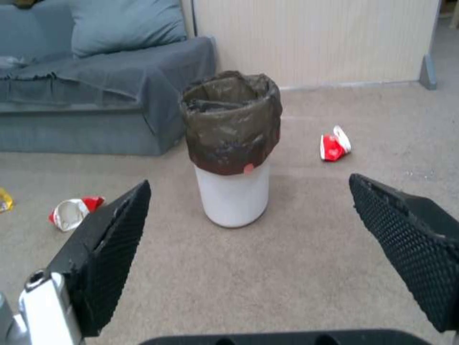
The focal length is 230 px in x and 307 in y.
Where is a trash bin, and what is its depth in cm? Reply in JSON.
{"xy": [234, 166], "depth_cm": 56.4}
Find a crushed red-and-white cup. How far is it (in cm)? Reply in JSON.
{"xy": [335, 145], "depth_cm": 88.7}
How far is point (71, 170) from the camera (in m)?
1.11
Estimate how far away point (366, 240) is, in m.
0.59
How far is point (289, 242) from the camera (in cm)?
61.2
